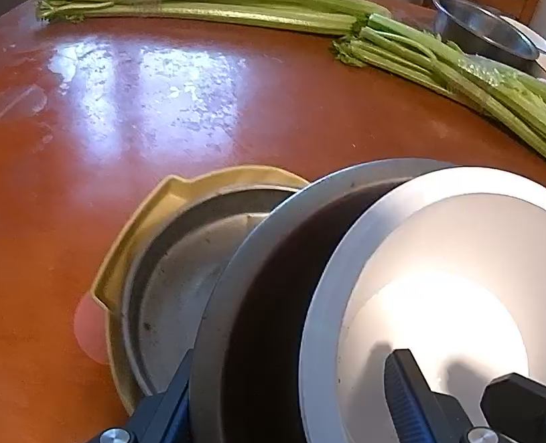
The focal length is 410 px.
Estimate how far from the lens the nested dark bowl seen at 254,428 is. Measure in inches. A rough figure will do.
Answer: 4 in
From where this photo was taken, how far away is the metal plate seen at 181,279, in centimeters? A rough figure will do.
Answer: 20 cm
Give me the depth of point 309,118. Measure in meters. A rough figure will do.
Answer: 0.34 m
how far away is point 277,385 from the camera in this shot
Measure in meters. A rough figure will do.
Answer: 0.10 m
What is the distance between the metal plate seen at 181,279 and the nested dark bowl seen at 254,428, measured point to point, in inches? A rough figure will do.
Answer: 5 in
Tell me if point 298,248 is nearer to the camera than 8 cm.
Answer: No
